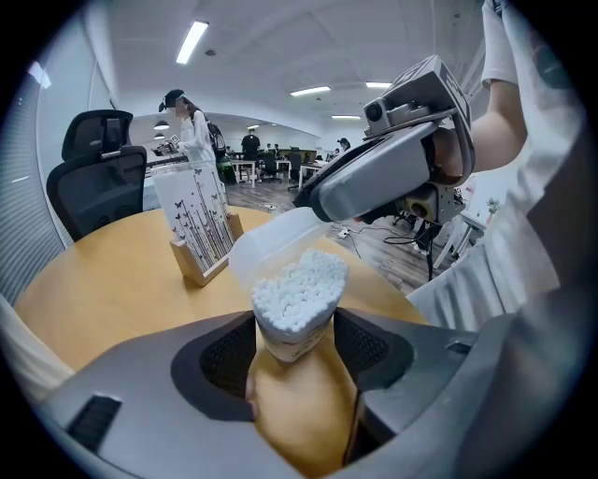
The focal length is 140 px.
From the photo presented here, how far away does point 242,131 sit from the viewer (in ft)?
13.30

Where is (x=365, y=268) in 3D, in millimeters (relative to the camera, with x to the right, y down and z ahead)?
(107, 47, 207)

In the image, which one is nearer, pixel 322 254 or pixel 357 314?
pixel 357 314

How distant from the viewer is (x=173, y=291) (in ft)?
0.46

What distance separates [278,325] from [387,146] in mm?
118

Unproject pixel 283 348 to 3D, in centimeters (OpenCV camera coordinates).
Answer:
(-0.9, 7.2, 7.9)

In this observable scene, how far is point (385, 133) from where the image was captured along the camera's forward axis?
10.0cm

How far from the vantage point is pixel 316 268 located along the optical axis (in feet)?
0.31

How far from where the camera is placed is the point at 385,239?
1.81 meters

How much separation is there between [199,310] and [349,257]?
0.23 meters

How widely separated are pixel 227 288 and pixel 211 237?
0.07 meters

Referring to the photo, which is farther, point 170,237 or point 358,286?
point 170,237

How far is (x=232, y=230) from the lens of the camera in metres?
0.21

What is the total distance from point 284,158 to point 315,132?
1952 mm

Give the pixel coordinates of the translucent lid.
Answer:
(268, 248)

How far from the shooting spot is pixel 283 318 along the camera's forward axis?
63 mm

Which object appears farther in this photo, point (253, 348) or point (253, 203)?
point (253, 203)

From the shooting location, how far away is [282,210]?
97.82 inches

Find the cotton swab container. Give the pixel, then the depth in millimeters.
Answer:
(291,339), 74 millimeters
